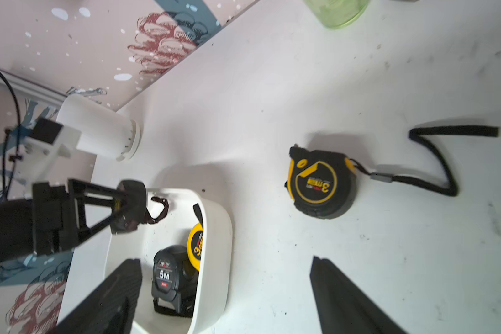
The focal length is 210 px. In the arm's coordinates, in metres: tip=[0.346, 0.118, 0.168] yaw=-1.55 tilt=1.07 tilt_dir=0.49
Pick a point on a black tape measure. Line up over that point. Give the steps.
Black tape measure: pixel (320, 184)
Going straight down, the gripper lands at: (330, 261)
Gap right in the picture: about 0.013 m, after correcting for the viewing angle (in raw pixels, the point is left of the landing spot)
Gap up in the picture: about 0.063 m
Picture right, in the arm's axes = (cos(yaw), sin(yaw)) = (cos(-1.55), sin(-1.55)) = (0.021, -1.000)
Picture up, in the arm's axes = (-sin(yaw), cos(yaw)) = (1.000, 0.021)
Move = gap right * picture right + gap up * picture up = 0.013 * (0.021, -1.000) + 0.063 * (1.000, 0.021) = (0.063, -0.012) m
Target = tip + move = (0.346, 0.118) + (0.063, -0.012) = (0.409, 0.106) m
Length of the move = sqrt(0.063^2 + (-0.012)^2) = 0.064 m
Lined up before the move (within 0.02 m)? 0.064 >= 0.02, so no
